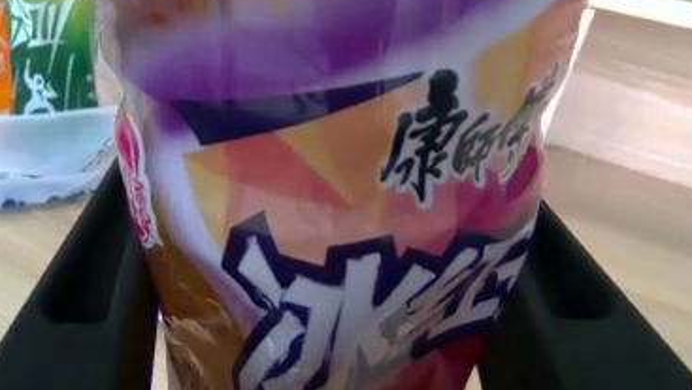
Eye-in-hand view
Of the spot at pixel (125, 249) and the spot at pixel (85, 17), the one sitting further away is the spot at pixel (85, 17).
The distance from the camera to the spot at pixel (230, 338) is 83 millimeters.
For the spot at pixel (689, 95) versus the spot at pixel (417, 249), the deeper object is the spot at pixel (689, 95).
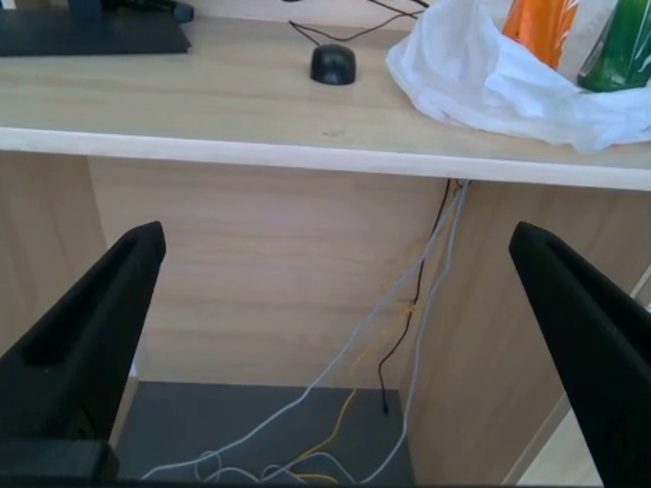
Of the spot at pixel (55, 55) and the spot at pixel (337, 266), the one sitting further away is the spot at pixel (337, 266).
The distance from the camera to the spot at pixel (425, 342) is 1079 millimeters.
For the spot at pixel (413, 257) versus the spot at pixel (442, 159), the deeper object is the spot at pixel (413, 257).
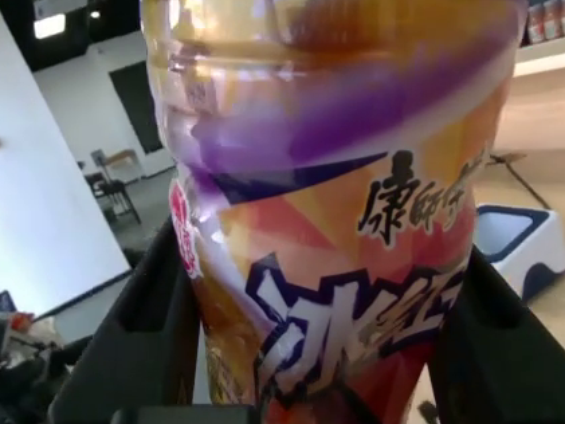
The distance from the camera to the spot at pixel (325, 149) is 61 millimeters.
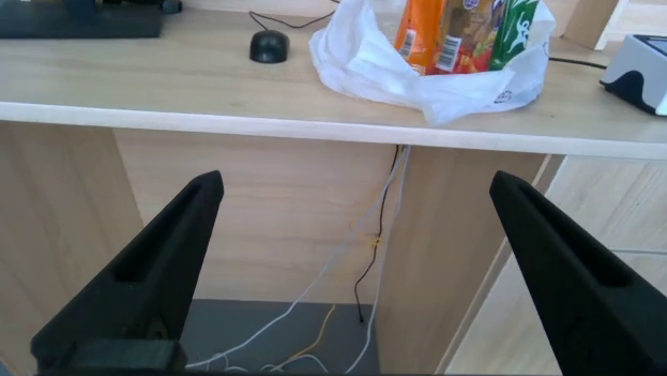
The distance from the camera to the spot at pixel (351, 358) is 1119 millimeters.
